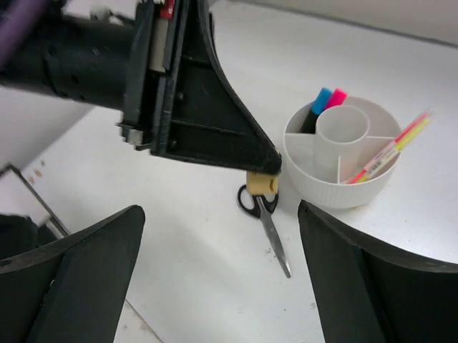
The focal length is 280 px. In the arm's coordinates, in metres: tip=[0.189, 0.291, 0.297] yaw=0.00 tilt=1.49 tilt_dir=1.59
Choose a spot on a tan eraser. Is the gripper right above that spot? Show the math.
Tan eraser: at (260, 184)
Spot straight below the gripper: (276, 306)
Error right in the picture ≈ 0.017 m, ignoring height (the point only appears left of the landing spot because of the viewpoint)
Error up in the picture ≈ 0.041 m
Picture right, in the arm's axes = (cos(yaw), sin(yaw)) = (cos(0.00), sin(0.00)) = (1.000, 0.000)
Picture up, in the arm's axes = (-sin(yaw), cos(yaw)) = (0.000, 1.000)
Move = error right × picture right + error up × picture up = 0.017 × (1.000, 0.000) + 0.041 × (0.000, 1.000) = (0.017, 0.041) m
Goal = tip + move = (0.189, 0.291) + (0.017, 0.041) = (0.206, 0.332) m
Distance to move = √(0.017² + 0.041²) = 0.044 m
Lined up (within 0.02 m)? 0.044 ≥ 0.02, so no
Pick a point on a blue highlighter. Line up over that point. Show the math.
Blue highlighter: at (322, 100)
Spot straight below the gripper: (276, 306)
Error right in the picture ≈ 0.100 m
Error up in the picture ≈ 0.238 m
Picture right, in the arm's axes = (cos(yaw), sin(yaw)) = (cos(0.00), sin(0.00)) = (1.000, 0.000)
Picture up, in the arm's axes = (-sin(yaw), cos(yaw)) = (0.000, 1.000)
Move = error right × picture right + error up × picture up = 0.100 × (1.000, 0.000) + 0.238 × (0.000, 1.000) = (0.100, 0.238) m
Goal = tip + move = (0.189, 0.291) + (0.100, 0.238) = (0.289, 0.529) m
Distance to move = √(0.100² + 0.238²) = 0.258 m
Already lined up (within 0.02 m)? 0.258 ≥ 0.02, so no
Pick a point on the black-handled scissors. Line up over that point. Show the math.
Black-handled scissors: at (265, 207)
Spot straight below the gripper: (276, 306)
Error right in the picture ≈ -0.002 m
Error up in the picture ≈ 0.140 m
Picture right, in the arm's axes = (cos(yaw), sin(yaw)) = (cos(0.00), sin(0.00)) = (1.000, 0.000)
Picture up, in the arm's axes = (-sin(yaw), cos(yaw)) = (0.000, 1.000)
Move = error right × picture right + error up × picture up = -0.002 × (1.000, 0.000) + 0.140 × (0.000, 1.000) = (-0.002, 0.140) m
Goal = tip + move = (0.189, 0.291) + (-0.002, 0.140) = (0.187, 0.431) m
Distance to move = √((-0.002)² + 0.140²) = 0.140 m
Already lined up (within 0.02 m)? 0.140 ≥ 0.02, so no
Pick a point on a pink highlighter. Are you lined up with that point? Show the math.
Pink highlighter: at (339, 96)
Spot straight below the gripper: (276, 306)
Error right in the picture ≈ 0.123 m
Error up in the picture ≈ 0.238 m
Picture right, in the arm's axes = (cos(yaw), sin(yaw)) = (cos(0.00), sin(0.00)) = (1.000, 0.000)
Picture up, in the arm's axes = (-sin(yaw), cos(yaw)) = (0.000, 1.000)
Move = error right × picture right + error up × picture up = 0.123 × (1.000, 0.000) + 0.238 × (0.000, 1.000) = (0.123, 0.238) m
Goal = tip + move = (0.189, 0.291) + (0.123, 0.238) = (0.312, 0.529) m
Distance to move = √(0.123² + 0.238²) = 0.268 m
Lined up (within 0.02 m)? 0.268 ≥ 0.02, so no
